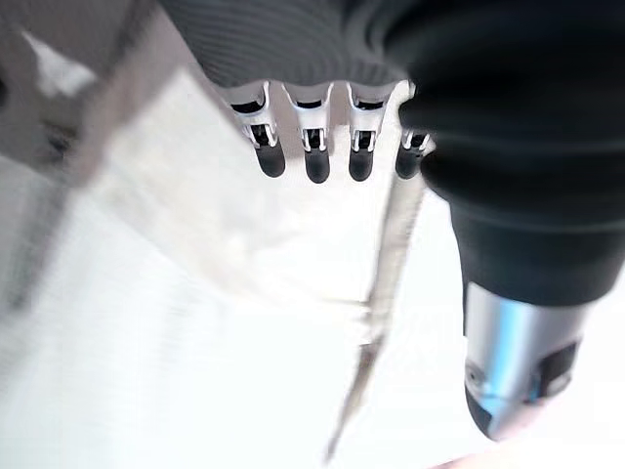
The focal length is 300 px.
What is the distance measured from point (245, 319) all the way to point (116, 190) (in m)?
0.236

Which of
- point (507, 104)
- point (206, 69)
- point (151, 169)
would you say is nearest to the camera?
point (507, 104)

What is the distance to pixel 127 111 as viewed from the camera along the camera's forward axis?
0.365 m

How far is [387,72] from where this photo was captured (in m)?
0.081

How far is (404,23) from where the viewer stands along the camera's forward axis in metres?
0.062

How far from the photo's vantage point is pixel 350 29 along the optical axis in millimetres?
67

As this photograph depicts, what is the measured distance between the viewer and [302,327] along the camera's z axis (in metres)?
0.398

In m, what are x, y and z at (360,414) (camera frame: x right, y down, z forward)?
(0.059, 0.231, 0.434)

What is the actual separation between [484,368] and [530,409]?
23 mm

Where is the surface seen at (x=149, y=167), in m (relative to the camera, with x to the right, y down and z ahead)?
(-0.212, -0.106, 0.381)

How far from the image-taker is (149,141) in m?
0.372

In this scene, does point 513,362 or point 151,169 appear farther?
point 151,169

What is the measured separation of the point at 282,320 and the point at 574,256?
1.168 feet

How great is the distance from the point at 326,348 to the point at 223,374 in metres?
0.154

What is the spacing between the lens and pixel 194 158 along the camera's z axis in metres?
0.370

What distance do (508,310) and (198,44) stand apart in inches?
4.52

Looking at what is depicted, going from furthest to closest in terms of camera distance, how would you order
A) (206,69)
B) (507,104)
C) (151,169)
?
(151,169)
(206,69)
(507,104)

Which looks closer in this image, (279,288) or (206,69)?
(206,69)

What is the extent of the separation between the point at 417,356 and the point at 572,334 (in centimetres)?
34.2

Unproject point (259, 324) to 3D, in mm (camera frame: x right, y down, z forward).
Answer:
(-80, 96, 403)

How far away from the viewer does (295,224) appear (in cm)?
35.8

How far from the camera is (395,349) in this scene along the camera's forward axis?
400mm
